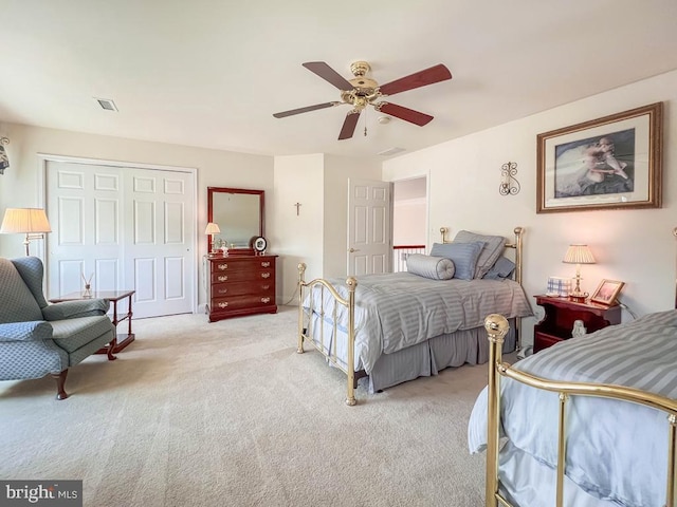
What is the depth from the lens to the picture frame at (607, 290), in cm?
279.1
